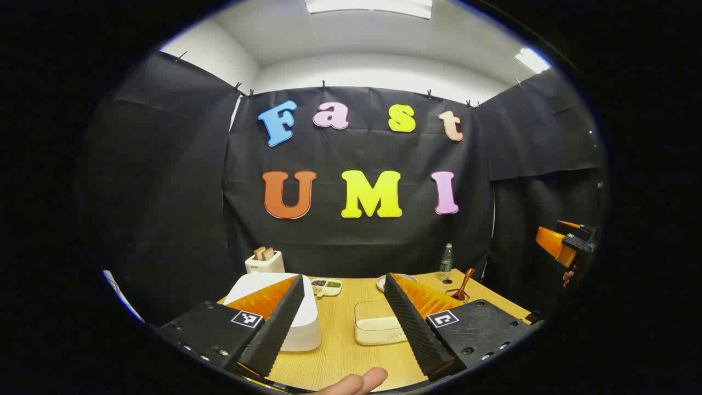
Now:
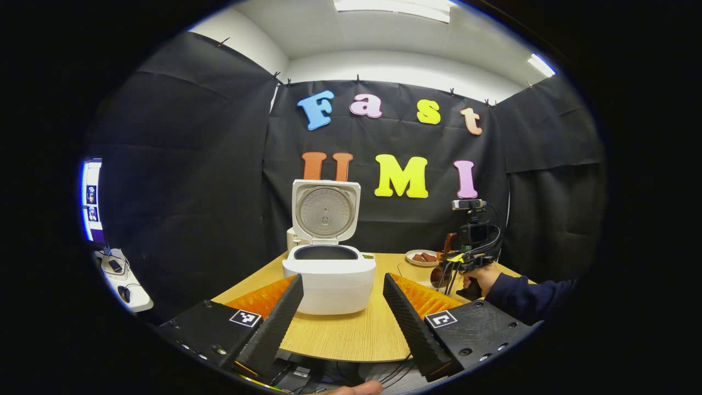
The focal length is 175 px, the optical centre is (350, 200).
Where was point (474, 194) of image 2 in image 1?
[454, 209]
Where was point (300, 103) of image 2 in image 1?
[261, 116]
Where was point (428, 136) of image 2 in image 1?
[402, 146]
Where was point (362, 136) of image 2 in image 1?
[326, 151]
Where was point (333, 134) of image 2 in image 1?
[295, 150]
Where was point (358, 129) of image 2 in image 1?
[322, 143]
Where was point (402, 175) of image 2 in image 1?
[372, 192]
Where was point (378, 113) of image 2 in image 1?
[344, 123]
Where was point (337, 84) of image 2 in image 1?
[300, 92]
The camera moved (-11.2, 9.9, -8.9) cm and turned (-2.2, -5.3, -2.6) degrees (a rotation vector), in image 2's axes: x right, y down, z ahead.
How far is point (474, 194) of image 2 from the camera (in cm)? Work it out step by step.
Same point in image 1: (454, 209)
Lens distortion: too large to triangulate
Estimated depth ≈ 93.2 cm
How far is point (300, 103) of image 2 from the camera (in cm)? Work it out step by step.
Same point in image 1: (261, 116)
Lens distortion: too large to triangulate
Estimated depth ≈ 105.1 cm
